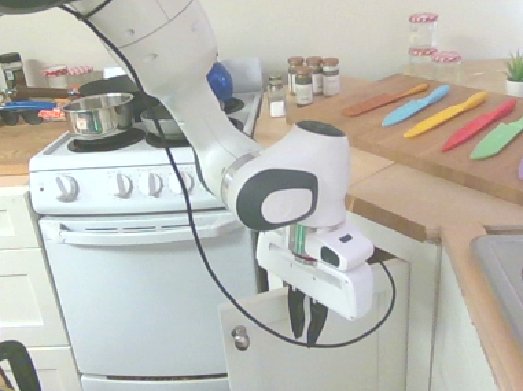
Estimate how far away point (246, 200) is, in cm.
64.8
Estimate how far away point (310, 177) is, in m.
0.672
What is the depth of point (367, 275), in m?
0.722
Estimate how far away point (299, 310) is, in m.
0.824
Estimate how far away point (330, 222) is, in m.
0.721
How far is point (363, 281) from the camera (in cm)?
71.5
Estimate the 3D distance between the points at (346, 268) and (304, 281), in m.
0.106
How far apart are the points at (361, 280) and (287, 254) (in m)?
0.130
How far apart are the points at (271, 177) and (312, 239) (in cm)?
12.6
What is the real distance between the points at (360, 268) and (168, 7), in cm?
42.0
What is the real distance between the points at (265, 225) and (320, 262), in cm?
11.9
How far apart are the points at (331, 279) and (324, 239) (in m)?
0.066
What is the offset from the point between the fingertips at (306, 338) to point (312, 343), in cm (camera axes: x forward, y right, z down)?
-2.3, 0.7, 0.0
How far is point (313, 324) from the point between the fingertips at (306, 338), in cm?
5.0
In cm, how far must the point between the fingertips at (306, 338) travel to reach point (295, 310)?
5.2
